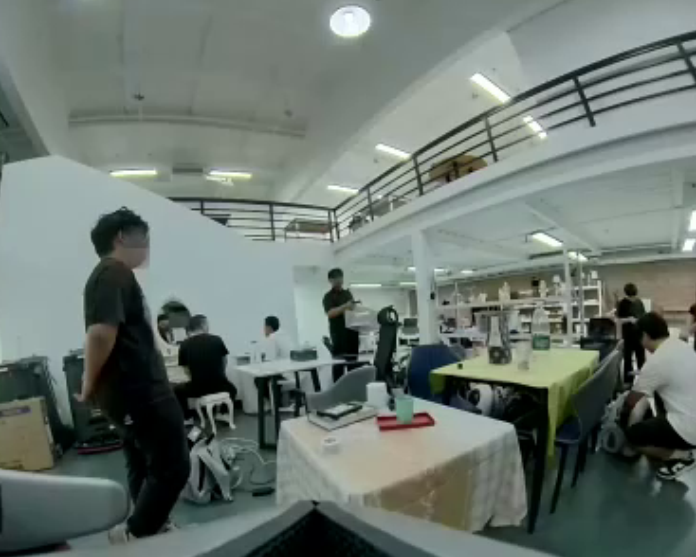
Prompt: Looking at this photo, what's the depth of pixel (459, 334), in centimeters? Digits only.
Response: 401.1

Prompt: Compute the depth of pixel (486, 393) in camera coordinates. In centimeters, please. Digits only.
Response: 221.1

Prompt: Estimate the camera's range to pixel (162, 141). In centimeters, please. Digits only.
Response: 531.9

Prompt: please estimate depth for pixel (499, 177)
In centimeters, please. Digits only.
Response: 335.7

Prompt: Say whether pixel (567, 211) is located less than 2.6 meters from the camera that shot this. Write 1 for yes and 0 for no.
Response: 0

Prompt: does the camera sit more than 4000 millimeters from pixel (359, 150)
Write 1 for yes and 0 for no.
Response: 1

